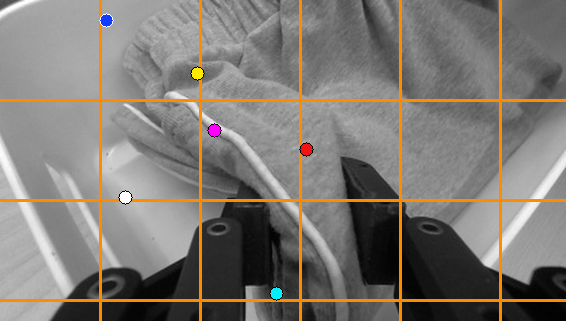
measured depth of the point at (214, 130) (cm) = 9.2
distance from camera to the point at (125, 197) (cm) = 18.6
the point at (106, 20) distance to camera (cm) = 15.9
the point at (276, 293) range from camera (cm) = 8.0
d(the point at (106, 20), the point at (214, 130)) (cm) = 12.2
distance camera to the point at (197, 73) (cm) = 11.4
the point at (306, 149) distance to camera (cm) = 9.2
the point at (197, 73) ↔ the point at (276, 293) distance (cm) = 8.6
